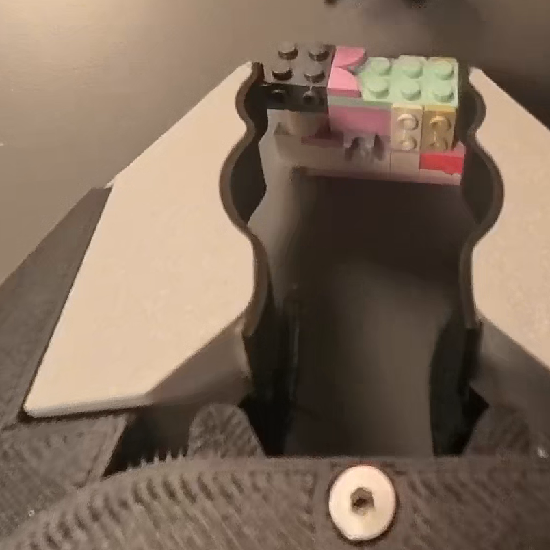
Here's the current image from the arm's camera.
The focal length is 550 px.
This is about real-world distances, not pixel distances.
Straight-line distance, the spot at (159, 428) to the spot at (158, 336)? About 11 mm.
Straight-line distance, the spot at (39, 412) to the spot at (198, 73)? About 123 mm.
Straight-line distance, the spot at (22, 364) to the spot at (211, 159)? About 42 mm.
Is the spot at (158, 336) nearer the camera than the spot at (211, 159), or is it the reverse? The spot at (158, 336).
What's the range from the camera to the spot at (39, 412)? About 72 mm.
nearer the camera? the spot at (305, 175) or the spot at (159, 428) The spot at (159, 428).
